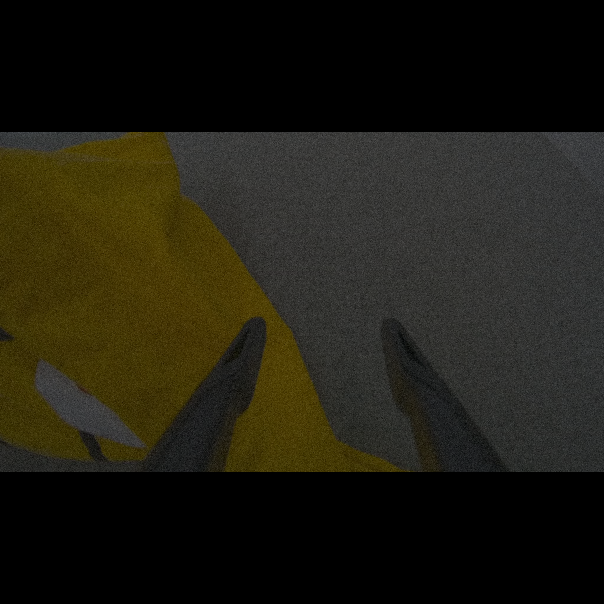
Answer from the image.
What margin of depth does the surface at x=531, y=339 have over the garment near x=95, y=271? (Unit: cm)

3.2 centimeters.

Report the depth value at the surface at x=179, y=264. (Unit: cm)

14.9 centimeters.

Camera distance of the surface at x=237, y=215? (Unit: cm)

22.4 centimeters.

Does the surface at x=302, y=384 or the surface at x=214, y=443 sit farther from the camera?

The surface at x=302, y=384.

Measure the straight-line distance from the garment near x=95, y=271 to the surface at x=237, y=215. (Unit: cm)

11.2 centimeters.

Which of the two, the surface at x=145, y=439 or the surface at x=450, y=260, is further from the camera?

The surface at x=450, y=260.

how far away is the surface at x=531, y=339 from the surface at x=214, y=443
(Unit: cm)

18.8 centimeters.

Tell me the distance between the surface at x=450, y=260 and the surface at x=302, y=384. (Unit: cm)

13.3 centimeters.

